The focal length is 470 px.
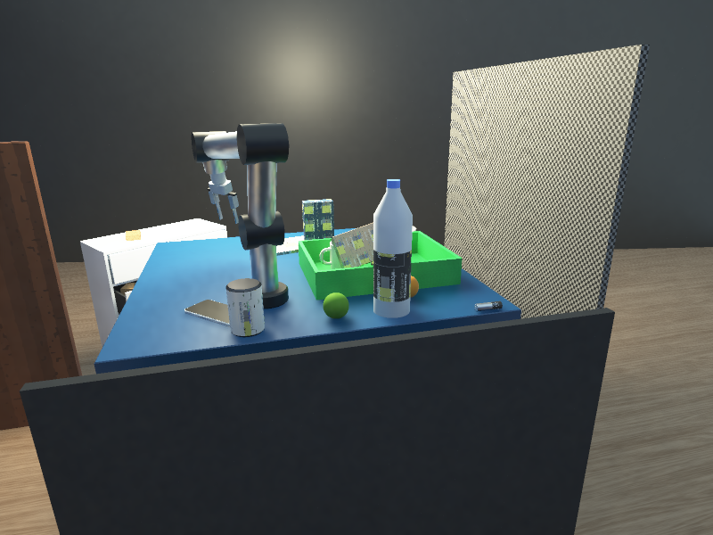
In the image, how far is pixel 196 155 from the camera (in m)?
1.309

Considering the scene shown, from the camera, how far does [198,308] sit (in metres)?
1.139

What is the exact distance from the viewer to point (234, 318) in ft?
3.269

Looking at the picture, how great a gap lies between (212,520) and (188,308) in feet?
1.651

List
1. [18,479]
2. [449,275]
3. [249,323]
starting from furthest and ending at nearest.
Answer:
[18,479] > [449,275] > [249,323]

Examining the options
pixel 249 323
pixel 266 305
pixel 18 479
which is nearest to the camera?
pixel 249 323

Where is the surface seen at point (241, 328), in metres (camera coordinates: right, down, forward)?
(-0.242, 0.129, 1.000)

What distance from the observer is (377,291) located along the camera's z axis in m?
1.092

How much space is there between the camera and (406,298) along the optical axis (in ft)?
3.590

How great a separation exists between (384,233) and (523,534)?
27.50 inches

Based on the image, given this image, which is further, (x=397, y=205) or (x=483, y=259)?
(x=483, y=259)

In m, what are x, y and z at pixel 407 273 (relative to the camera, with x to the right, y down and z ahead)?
(0.117, 0.013, 1.075)

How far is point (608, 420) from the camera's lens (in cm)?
194.5

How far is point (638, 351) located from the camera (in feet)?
8.121

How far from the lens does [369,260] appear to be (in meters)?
1.255

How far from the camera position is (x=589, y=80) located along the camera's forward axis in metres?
1.132

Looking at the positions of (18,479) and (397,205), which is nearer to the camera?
(397,205)

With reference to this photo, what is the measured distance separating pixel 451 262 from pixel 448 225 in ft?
2.403

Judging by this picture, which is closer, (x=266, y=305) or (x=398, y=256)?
(x=398, y=256)

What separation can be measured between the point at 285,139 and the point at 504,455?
0.766 m

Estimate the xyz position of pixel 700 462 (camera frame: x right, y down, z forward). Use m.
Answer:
(1.250, 0.707, 1.714)

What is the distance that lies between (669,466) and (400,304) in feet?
4.415

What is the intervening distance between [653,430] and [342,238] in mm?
1557
